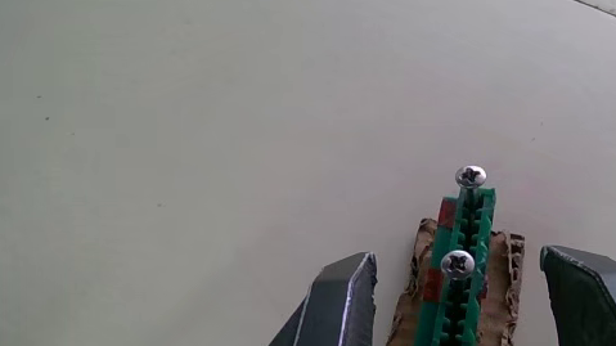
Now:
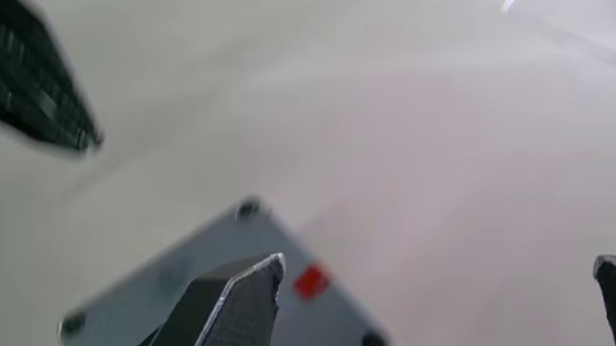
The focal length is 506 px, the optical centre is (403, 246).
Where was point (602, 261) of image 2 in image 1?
on the gripper
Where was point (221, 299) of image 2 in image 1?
on the gripper
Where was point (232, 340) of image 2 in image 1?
on the gripper
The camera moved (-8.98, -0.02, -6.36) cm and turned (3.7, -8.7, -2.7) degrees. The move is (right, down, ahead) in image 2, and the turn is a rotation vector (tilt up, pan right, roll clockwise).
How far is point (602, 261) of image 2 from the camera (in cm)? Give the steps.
In image 1: it moves with the camera, so can't triangulate
Depth by eye ≈ 9.8 cm
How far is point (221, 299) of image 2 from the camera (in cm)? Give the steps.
In image 1: it moves with the camera, so can't triangulate
Depth by eye ≈ 7.4 cm
